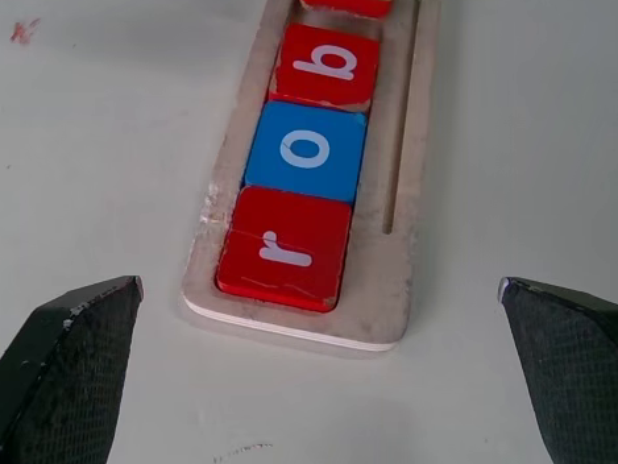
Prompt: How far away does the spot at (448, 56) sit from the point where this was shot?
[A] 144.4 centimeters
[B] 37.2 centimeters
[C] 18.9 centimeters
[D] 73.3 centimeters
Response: [C] 18.9 centimeters

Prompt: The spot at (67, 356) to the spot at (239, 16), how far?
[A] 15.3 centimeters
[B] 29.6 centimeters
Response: [A] 15.3 centimeters

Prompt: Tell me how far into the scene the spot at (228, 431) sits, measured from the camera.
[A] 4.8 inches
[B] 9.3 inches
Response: [A] 4.8 inches

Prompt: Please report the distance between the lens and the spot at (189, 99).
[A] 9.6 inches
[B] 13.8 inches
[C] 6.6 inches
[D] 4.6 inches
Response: [C] 6.6 inches

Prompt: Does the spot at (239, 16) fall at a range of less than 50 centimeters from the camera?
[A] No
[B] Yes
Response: [B] Yes

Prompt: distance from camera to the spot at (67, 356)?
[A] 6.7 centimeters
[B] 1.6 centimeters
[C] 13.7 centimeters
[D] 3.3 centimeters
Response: [A] 6.7 centimeters

